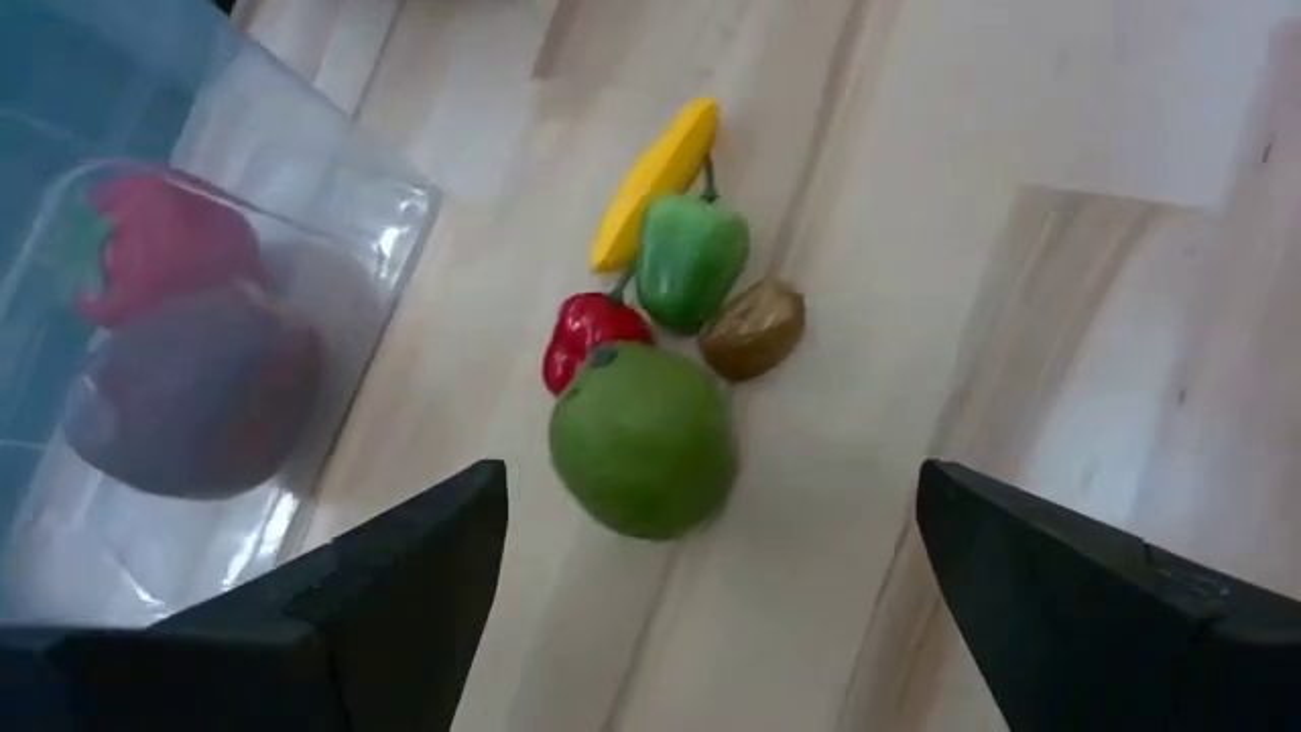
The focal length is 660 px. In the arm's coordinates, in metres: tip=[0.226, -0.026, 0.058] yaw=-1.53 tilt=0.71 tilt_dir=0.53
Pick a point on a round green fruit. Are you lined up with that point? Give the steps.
Round green fruit: pixel (641, 440)
Spot straight below the gripper: (799, 511)
Offset right in the picture ≈ -0.027 m
Offset up in the picture ≈ 0.014 m
Picture right, in the arm's axes = (cos(yaw), sin(yaw)) = (cos(-1.53), sin(-1.53)) = (0.041, -0.999)
Picture up, in the arm's axes = (-sin(yaw), cos(yaw)) = (0.999, 0.041)
Move = offset right · picture right + offset up · picture up = -0.027 · (0.041, -0.999) + 0.014 · (0.999, 0.041) = (0.013, 0.028) m
New position = tip + move = (0.226, -0.026) + (0.013, 0.028) = (0.239, 0.002) m
Length of the move = √(0.013² + 0.028²) = 0.031 m
Lined up (within 0.02 m)? 0.031 ≥ 0.02, so no
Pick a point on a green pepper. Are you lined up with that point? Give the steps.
Green pepper: pixel (692, 257)
Spot straight below the gripper: (799, 511)
Offset right in the picture ≈ -0.020 m
Offset up in the picture ≈ 0.066 m
Picture right, in the arm's axes = (cos(yaw), sin(yaw)) = (cos(-1.53), sin(-1.53)) = (0.041, -0.999)
Picture up, in the arm's axes = (-sin(yaw), cos(yaw)) = (0.999, 0.041)
Move = offset right · picture right + offset up · picture up = -0.020 · (0.041, -0.999) + 0.066 · (0.999, 0.041) = (0.065, 0.023) m
New position = tip + move = (0.226, -0.026) + (0.065, 0.023) = (0.291, -0.003) m
Length of the move = √(0.065² + 0.023²) = 0.069 m
Lined up (within 0.02 m)? 0.069 ≥ 0.02, so no
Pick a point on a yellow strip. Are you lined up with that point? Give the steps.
Yellow strip: pixel (655, 181)
Spot straight below the gripper: (799, 511)
Offset right in the picture ≈ -0.035 m
Offset up in the picture ≈ 0.098 m
Picture right, in the arm's axes = (cos(yaw), sin(yaw)) = (cos(-1.53), sin(-1.53)) = (0.041, -0.999)
Picture up, in the arm's axes = (-sin(yaw), cos(yaw)) = (0.999, 0.041)
Move = offset right · picture right + offset up · picture up = -0.035 · (0.041, -0.999) + 0.098 · (0.999, 0.041) = (0.096, 0.039) m
New position = tip + move = (0.226, -0.026) + (0.096, 0.039) = (0.322, 0.013) m
Length of the move = √(0.096² + 0.039²) = 0.104 m
Lined up (within 0.02 m)? 0.104 ≥ 0.02, so no
